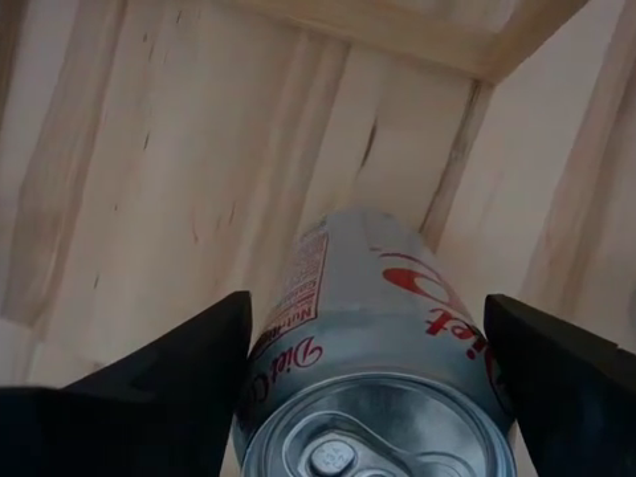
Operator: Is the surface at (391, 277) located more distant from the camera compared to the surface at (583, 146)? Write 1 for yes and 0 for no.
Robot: 0
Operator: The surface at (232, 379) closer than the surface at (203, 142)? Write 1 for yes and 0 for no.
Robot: 1
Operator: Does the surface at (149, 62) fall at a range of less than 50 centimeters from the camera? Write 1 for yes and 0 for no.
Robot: 1
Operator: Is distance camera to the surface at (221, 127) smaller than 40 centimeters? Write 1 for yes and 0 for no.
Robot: 1
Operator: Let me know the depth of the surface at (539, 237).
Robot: approx. 19.9 centimeters
